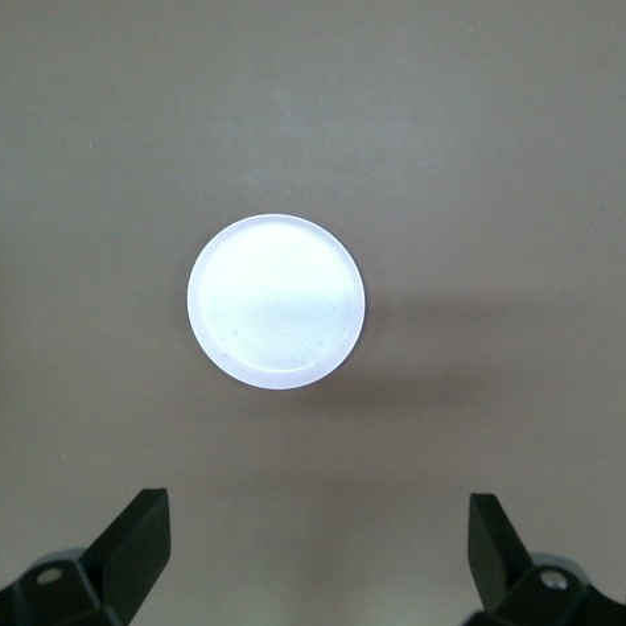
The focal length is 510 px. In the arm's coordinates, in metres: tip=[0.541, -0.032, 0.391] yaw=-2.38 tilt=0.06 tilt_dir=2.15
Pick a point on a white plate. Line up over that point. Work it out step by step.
White plate: pixel (276, 296)
Going straight down, the gripper lands at: (346, 313)
Gap right in the picture ~ -0.075 m
Gap up in the picture ~ 0.017 m
Picture right, in the arm's axes = (cos(yaw), sin(yaw)) = (cos(-2.38), sin(-2.38)) = (-0.724, -0.690)
Picture up, in the arm's axes = (-sin(yaw), cos(yaw)) = (0.690, -0.724)
Move = gap right * picture right + gap up * picture up = -0.075 * (-0.724, -0.690) + 0.017 * (0.690, -0.724) = (0.066, 0.039) m
Target = tip + move = (0.541, -0.032) + (0.066, 0.039) = (0.607, 0.007) m
Length of the move = sqrt(0.066**2 + 0.039**2) = 0.077 m
Already lined up (within 0.02 m)? 0.077 >= 0.02, so no
